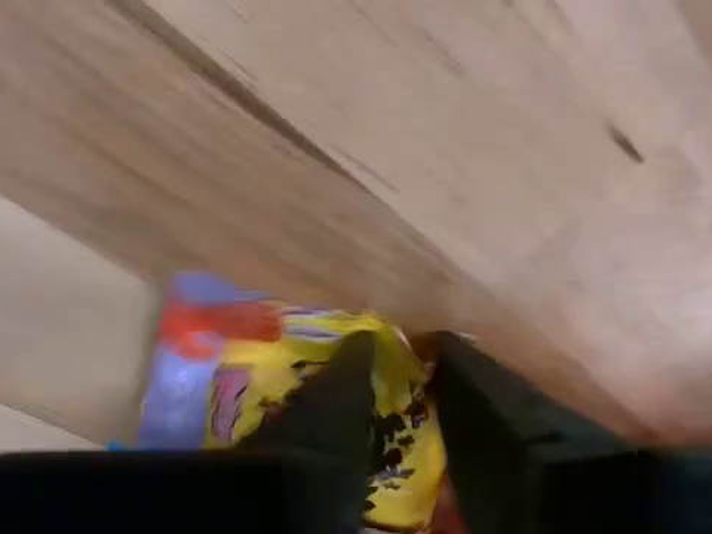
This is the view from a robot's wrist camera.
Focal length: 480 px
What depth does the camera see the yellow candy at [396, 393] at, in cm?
Approximately 9.3 centimetres.

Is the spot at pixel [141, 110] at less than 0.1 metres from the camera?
yes

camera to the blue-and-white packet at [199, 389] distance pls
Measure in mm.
Depth: 93 millimetres.

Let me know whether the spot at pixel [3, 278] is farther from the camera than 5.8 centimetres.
yes

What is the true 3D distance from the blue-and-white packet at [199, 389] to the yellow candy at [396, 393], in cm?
Estimated: 3.8 centimetres.

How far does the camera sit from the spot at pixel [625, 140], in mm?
I'd estimate 83 millimetres.

